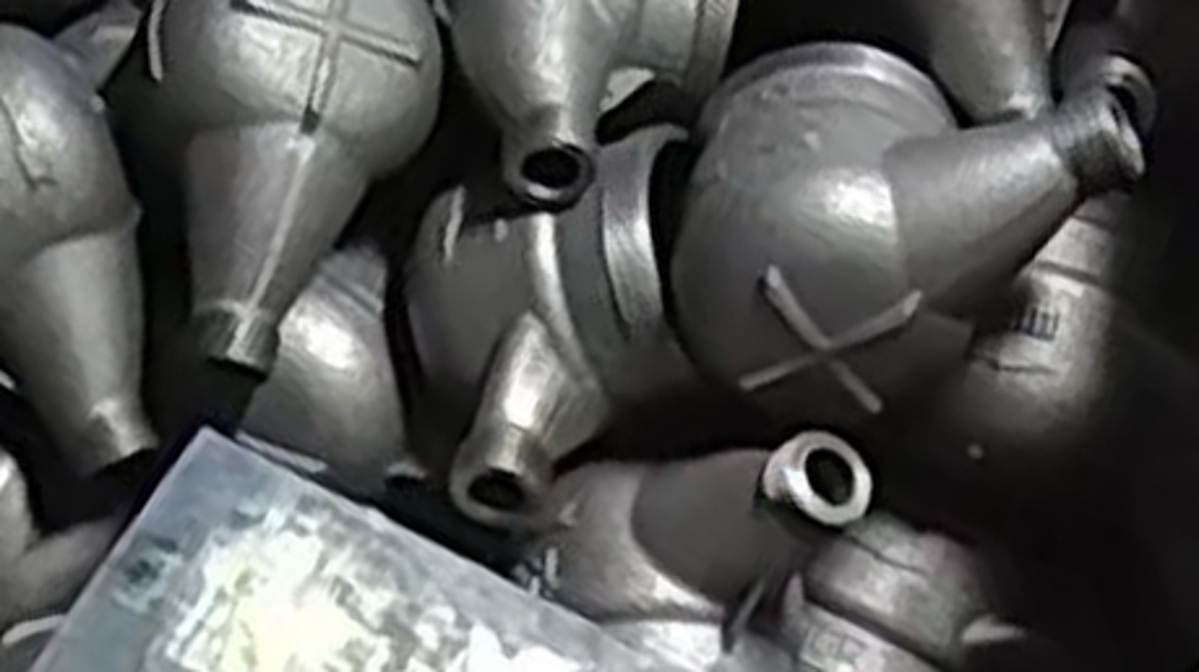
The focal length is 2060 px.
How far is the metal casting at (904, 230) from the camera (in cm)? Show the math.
Edge pixels: (687, 176), (1140, 176)
Physical span ~ 12.2 cm
Span in the image = 1140 - 687 = 453 px
Depth = focal length * physical span / span in the image = 2060 * 12.2 / 453 = 55.5 cm
